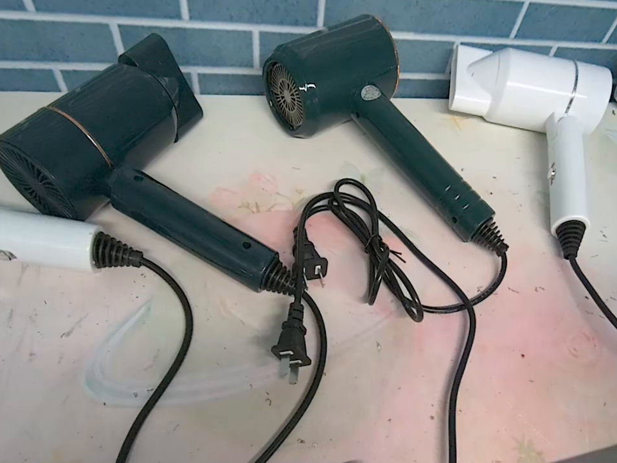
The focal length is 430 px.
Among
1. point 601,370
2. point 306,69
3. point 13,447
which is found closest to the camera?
point 13,447

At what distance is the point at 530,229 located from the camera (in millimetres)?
386

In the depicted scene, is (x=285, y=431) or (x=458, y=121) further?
(x=458, y=121)

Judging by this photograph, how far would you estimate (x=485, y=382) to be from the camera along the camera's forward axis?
29.2 centimetres

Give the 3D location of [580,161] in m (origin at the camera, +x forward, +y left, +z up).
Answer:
(0.402, -0.260, 0.062)

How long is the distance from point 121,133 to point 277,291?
6.08 inches

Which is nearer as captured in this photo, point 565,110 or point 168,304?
point 168,304

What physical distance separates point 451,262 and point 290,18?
0.258m

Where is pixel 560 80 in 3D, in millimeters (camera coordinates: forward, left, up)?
(431, -249, 137)

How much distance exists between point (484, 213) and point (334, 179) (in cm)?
13.5

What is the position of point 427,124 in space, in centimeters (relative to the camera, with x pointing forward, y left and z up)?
(46.1, -12.5, 10.0)

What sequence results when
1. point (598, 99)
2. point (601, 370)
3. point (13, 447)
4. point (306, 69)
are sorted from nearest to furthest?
point (13, 447), point (601, 370), point (306, 69), point (598, 99)

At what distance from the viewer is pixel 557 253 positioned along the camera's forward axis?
37.2 centimetres

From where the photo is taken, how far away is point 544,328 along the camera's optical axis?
323 millimetres

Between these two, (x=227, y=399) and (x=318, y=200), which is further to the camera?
(x=318, y=200)

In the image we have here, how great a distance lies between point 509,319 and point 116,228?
1.023 feet

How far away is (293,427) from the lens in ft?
0.867

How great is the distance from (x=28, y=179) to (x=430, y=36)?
378 millimetres

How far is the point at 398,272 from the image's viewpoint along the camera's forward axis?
0.335 m

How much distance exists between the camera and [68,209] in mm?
327

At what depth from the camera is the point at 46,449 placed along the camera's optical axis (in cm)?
25.3

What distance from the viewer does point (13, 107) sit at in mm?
428

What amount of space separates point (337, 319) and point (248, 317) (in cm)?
6.4
